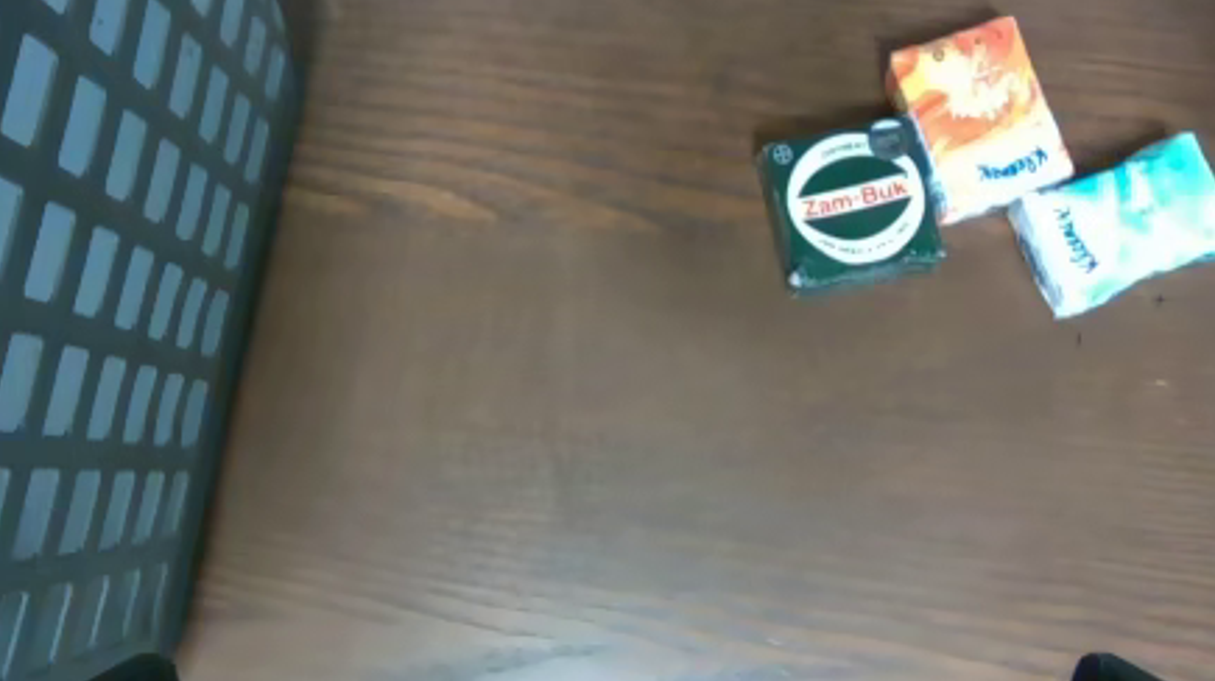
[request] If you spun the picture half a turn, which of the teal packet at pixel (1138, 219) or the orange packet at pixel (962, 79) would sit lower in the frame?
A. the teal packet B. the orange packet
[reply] B
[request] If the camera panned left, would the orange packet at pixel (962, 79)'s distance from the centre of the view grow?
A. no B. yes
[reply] B
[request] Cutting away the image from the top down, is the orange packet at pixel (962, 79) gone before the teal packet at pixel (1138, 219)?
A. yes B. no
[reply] A
